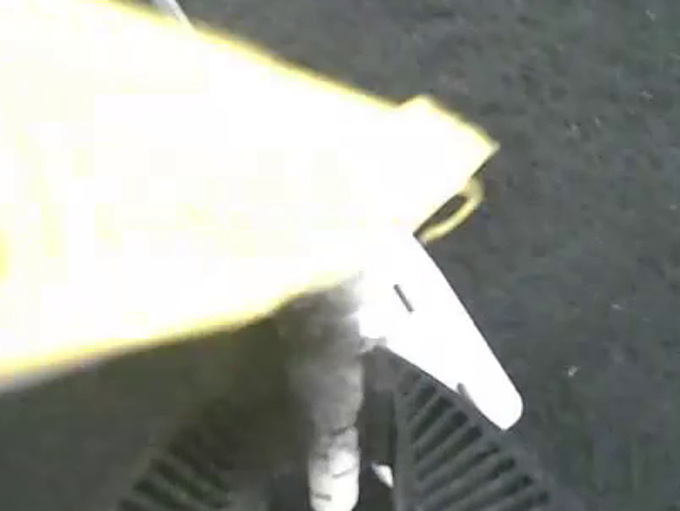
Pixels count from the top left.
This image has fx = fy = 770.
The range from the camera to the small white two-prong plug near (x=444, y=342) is 146 mm.
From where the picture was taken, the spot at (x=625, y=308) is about 167 mm away.
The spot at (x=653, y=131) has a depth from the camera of 171 mm.
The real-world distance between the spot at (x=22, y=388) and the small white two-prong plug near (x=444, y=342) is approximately 81 mm.
